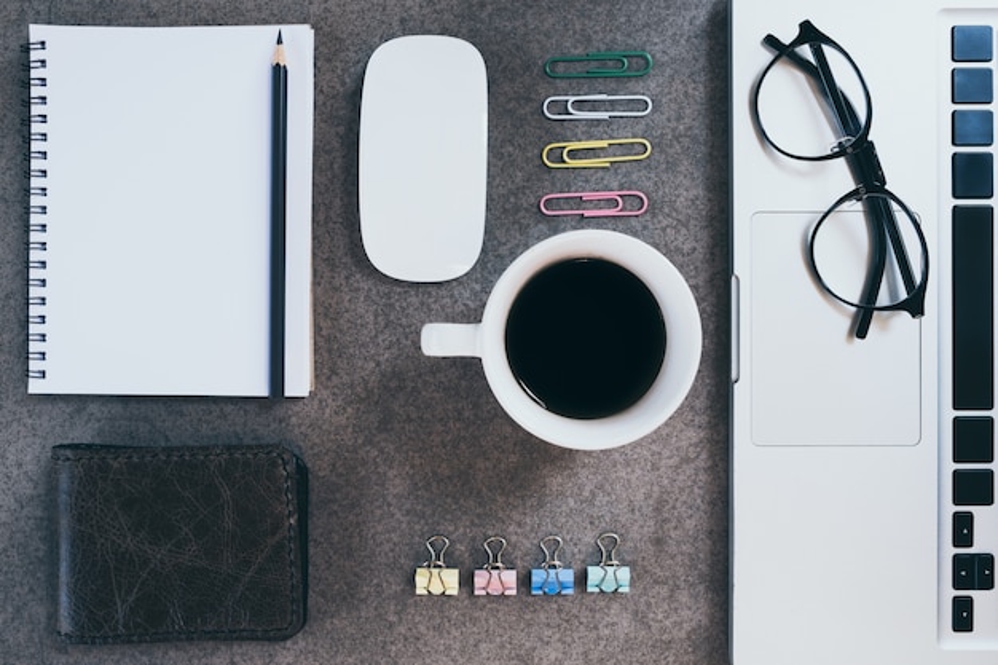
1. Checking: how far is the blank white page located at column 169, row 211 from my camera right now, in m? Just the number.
0.546
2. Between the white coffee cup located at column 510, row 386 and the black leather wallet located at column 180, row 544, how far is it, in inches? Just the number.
6.9
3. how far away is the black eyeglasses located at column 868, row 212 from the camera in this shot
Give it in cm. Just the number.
52.9
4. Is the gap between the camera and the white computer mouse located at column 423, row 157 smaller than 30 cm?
No.
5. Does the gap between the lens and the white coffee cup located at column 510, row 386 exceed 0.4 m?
Yes.
